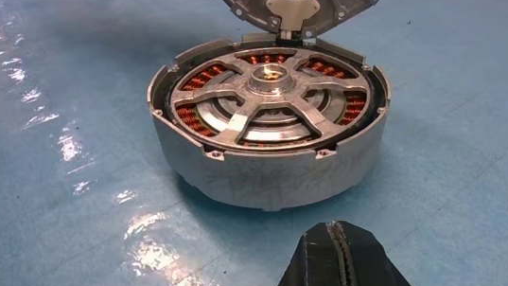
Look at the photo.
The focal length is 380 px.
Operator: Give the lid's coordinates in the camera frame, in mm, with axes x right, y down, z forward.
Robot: 3, -90, 176
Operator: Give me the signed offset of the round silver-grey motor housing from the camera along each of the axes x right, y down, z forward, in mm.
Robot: -7, -25, 144
